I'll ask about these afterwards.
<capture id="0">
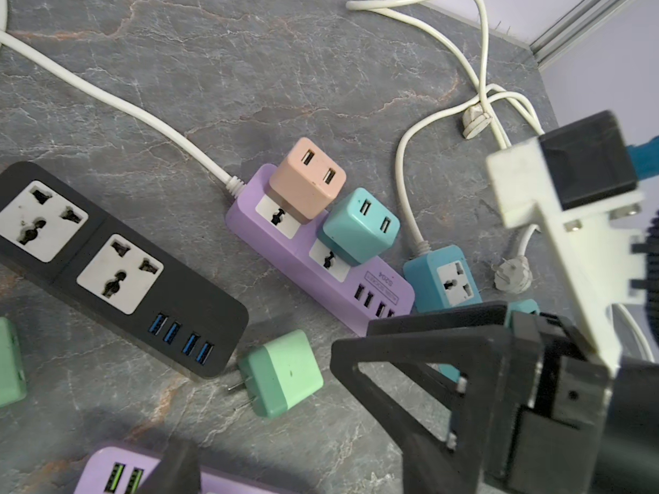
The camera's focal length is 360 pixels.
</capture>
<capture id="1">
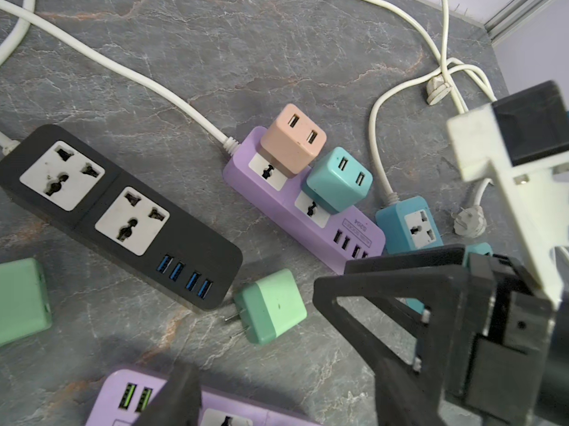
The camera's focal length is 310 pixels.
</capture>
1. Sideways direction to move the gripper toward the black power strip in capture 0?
left
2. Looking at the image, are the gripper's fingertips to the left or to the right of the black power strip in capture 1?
right
